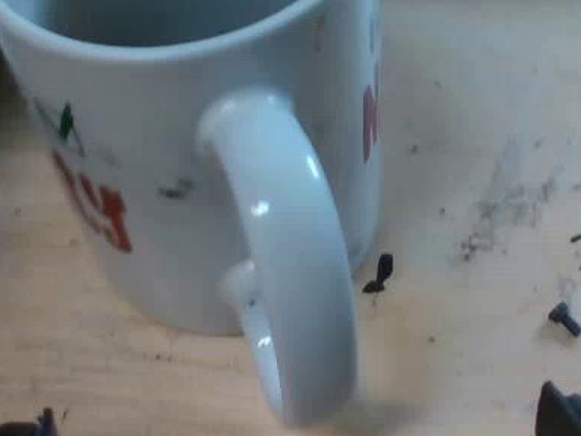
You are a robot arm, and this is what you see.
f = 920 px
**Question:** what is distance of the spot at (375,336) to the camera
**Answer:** around 9.3 inches

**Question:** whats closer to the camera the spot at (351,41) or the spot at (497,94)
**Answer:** the spot at (351,41)

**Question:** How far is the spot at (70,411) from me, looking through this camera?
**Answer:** around 9.1 inches

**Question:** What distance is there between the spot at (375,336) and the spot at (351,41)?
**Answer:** around 3.2 inches

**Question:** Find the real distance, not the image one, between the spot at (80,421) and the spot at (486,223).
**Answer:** around 4.8 inches

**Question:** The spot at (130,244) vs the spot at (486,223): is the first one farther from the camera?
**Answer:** no

